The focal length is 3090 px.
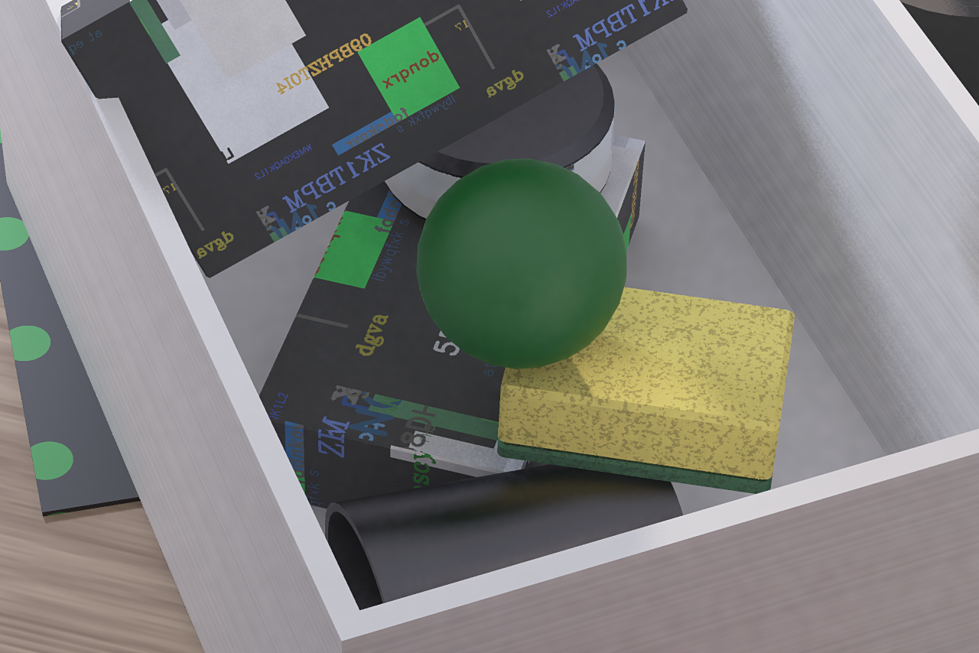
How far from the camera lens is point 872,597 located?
90.2cm

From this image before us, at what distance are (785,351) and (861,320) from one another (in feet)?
0.282

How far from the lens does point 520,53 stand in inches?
38.49

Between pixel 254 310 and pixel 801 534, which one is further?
pixel 254 310

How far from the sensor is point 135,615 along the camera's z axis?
40.99 inches

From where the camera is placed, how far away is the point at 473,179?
0.967 meters

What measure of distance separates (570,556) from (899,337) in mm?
253

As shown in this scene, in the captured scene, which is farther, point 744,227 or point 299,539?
point 744,227

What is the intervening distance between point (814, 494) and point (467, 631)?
0.105 m

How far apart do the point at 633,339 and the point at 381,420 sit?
9.6 centimetres

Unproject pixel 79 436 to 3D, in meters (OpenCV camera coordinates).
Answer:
(-0.145, 0.039, 1.094)

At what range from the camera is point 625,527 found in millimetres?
994

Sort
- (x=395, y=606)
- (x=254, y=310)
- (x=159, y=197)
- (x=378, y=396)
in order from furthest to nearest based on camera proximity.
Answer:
(x=254, y=310) → (x=378, y=396) → (x=159, y=197) → (x=395, y=606)

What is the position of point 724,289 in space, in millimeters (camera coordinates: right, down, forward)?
(87, -14, 1149)

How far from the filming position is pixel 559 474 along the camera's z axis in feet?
3.289

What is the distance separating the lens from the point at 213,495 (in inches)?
37.05

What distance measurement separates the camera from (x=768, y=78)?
1.108 meters
